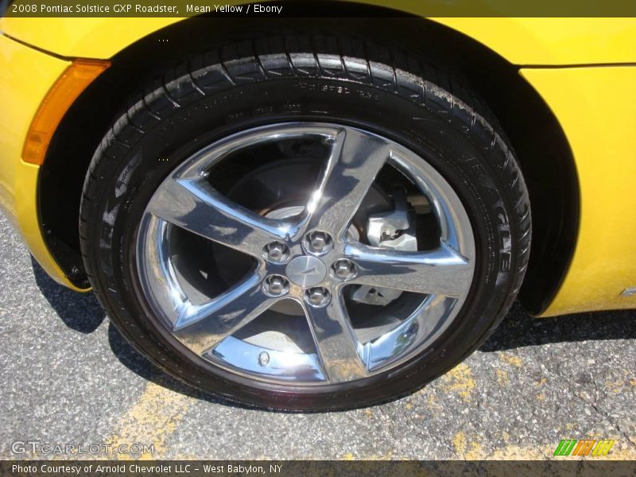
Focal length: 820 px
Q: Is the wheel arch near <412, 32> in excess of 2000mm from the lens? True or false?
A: False.
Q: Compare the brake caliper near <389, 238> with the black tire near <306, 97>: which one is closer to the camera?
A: black tire
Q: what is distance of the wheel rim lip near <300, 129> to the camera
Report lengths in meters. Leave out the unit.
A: 1.109
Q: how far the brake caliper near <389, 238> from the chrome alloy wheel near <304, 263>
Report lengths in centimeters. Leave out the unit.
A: 15.6
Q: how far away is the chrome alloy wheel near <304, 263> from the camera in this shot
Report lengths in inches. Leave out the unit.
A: 47.5
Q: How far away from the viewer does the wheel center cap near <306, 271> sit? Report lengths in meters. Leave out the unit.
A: 1.214
